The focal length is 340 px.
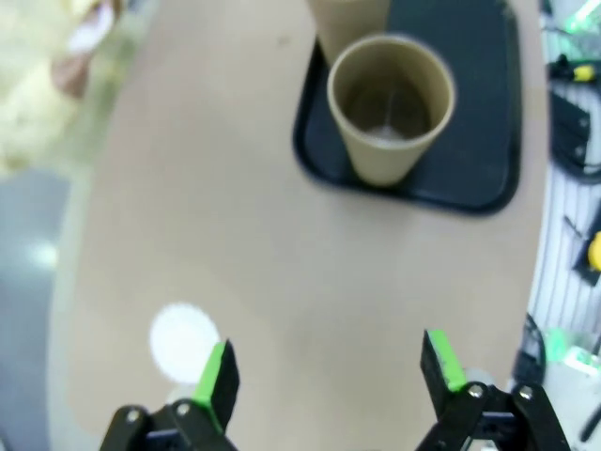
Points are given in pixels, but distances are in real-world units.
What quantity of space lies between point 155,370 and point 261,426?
6.00 inches

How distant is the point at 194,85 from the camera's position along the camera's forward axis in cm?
40.8

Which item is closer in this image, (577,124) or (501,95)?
(501,95)

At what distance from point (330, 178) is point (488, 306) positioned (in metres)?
0.226

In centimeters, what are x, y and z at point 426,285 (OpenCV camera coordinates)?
(13.4, 5.8, 34.3)

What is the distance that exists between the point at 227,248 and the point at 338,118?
222 millimetres

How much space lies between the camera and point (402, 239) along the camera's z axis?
1.155 feet

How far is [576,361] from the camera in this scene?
1.217ft

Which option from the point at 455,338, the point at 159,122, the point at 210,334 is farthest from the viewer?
the point at 159,122

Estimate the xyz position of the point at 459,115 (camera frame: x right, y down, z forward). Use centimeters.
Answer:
(18.2, -13.2, 34.7)

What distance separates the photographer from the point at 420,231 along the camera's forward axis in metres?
0.349

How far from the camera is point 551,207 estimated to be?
45.2cm

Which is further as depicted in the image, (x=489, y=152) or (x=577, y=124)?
(x=577, y=124)

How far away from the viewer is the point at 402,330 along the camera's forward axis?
1.128 ft

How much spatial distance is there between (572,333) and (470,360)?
10.84 inches

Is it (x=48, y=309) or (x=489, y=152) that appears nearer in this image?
(x=489, y=152)

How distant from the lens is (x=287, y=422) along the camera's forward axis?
0.354 m

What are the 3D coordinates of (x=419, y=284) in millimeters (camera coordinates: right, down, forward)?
(126, 57, 345)

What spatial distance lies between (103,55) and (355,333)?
2.058 feet

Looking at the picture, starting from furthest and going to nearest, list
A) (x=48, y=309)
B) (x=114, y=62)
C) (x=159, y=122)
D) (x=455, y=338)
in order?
(x=48, y=309), (x=114, y=62), (x=159, y=122), (x=455, y=338)

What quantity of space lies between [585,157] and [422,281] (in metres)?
0.419

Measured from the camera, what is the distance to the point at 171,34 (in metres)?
0.423

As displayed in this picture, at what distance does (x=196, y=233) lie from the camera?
392 mm
